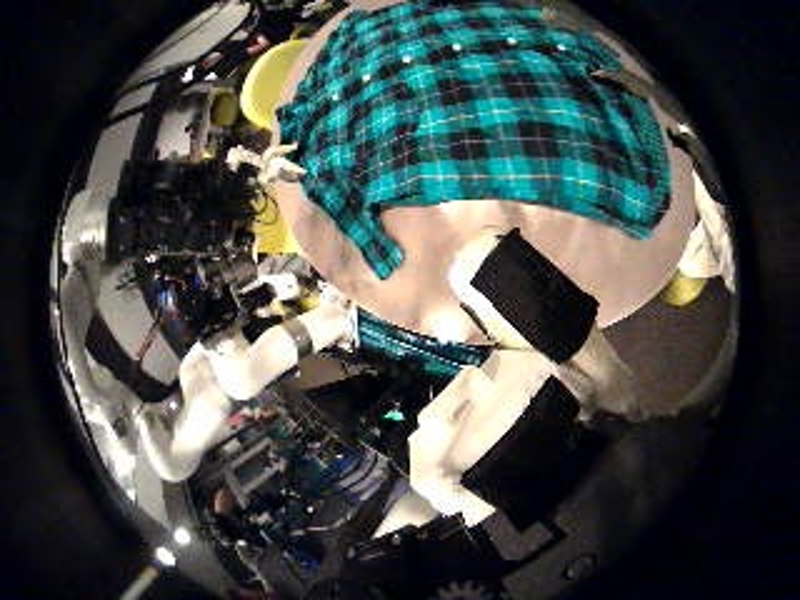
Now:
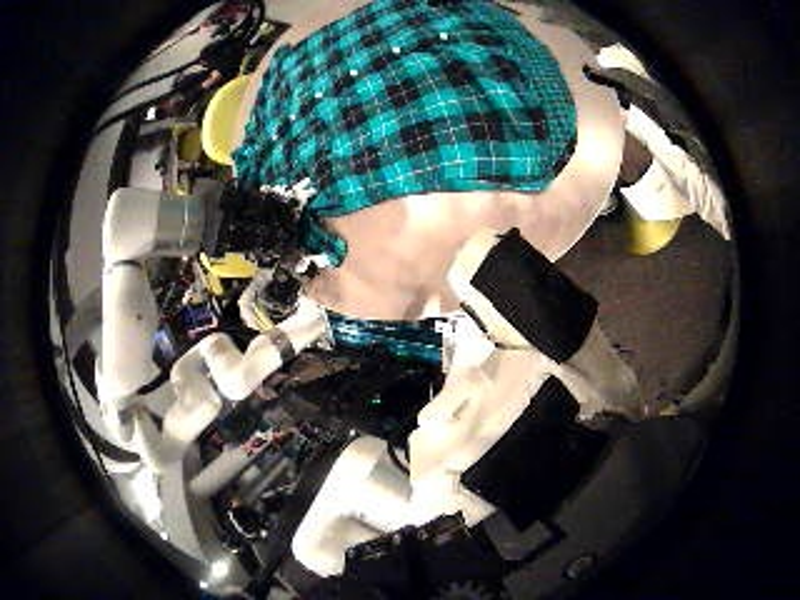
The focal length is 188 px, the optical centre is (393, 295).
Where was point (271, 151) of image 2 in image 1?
[329, 111]
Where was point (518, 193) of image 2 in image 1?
[623, 234]
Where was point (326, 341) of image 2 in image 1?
[348, 341]
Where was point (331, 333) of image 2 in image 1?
[356, 333]
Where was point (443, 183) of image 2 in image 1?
[561, 199]
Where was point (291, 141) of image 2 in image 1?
[360, 105]
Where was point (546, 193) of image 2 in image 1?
[643, 241]
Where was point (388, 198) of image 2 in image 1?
[488, 196]
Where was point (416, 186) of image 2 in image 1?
[525, 191]
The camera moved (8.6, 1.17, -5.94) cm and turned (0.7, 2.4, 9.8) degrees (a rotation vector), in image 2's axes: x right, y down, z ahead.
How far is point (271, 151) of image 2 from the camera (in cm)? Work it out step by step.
Same point in image 1: (329, 111)
Lens distortion: too large to triangulate
Estimated depth ~ 29.8 cm
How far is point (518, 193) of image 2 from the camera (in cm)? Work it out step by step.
Same point in image 1: (623, 234)
Lens distortion: too large to triangulate
Estimated depth ~ 17.9 cm
